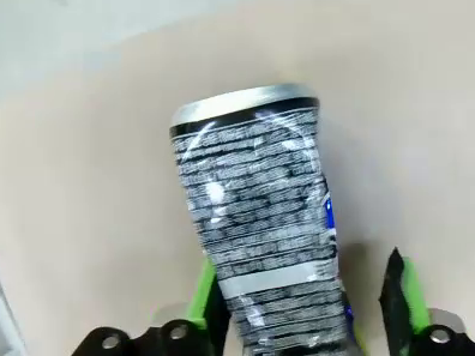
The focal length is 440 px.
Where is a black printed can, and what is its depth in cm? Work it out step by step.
Position in the image: (252, 178)
Edges: (215, 269), (336, 244)
Span in the image = sqrt((336 - 215)^2 + (269 - 244)^2) = 124 px
Physical span: about 3.7 cm
Depth = focal length * physical span / span in the image = 440 * 3.7 / 124 = 13.1 cm
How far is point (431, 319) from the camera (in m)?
0.109
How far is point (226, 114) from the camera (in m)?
0.122
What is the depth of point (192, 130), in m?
0.123
